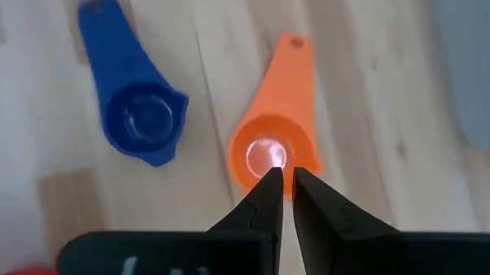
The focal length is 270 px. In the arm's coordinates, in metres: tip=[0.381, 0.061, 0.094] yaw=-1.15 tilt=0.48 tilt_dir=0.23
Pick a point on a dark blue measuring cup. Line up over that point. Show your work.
Dark blue measuring cup: pixel (143, 106)
Going straight down, the gripper lands at: (266, 172)
Gap right in the image ≈ -0.089 m
Gap up in the image ≈ 0.046 m
Image right, in the arm's axes = (cos(yaw), sin(yaw)) = (cos(-1.15), sin(-1.15)) = (0.408, -0.913)
Image up, in the arm's axes = (-sin(yaw), cos(yaw)) = (0.913, 0.408)
Move = gap right × image right + gap up × image up = -0.089 × (0.408, -0.913) + 0.046 × (0.913, 0.408) = (0.006, 0.100) m
New position = tip + move = (0.381, 0.061) + (0.006, 0.100) = (0.387, 0.161) m
Length of the move = √(0.006² + 0.100²) = 0.100 m
Lined up to begin with (within 0.02 m)? 0.100 ≥ 0.02, so no
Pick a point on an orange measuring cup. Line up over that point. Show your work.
Orange measuring cup: pixel (272, 141)
Going straight down, the gripper lands at: (266, 172)
Gap right in the image ≈ 0.002 m
Gap up in the image ≈ 0.022 m
Image right, in the arm's axes = (cos(yaw), sin(yaw)) = (cos(-1.15), sin(-1.15)) = (0.408, -0.913)
Image up, in the arm's axes = (-sin(yaw), cos(yaw)) = (0.913, 0.408)
Move = gap right × image right + gap up × image up = 0.002 × (0.408, -0.913) + 0.022 × (0.913, 0.408) = (0.021, 0.007) m
New position = tip + move = (0.381, 0.061) + (0.021, 0.007) = (0.402, 0.068) m
Length of the move = √(0.021² + 0.007²) = 0.022 m
Lined up to begin with (within 0.02 m)? 0.022 ≥ 0.02, so no
